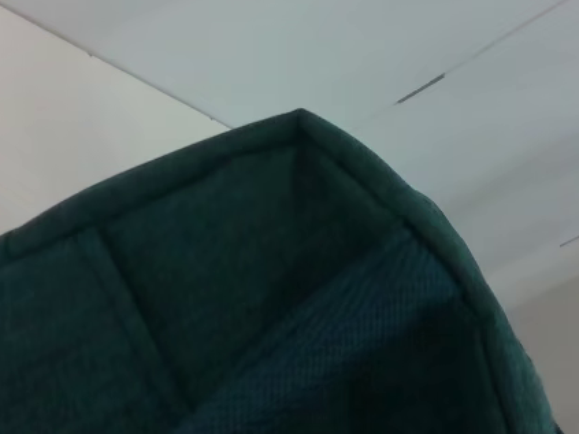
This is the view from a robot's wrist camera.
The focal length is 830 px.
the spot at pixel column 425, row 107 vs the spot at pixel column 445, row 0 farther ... the spot at pixel column 425, row 107
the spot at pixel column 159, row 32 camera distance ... 49.0 cm
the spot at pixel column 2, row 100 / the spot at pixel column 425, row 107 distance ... 39.4 cm
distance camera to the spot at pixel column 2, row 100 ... 39.5 cm
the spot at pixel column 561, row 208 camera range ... 111.3 cm
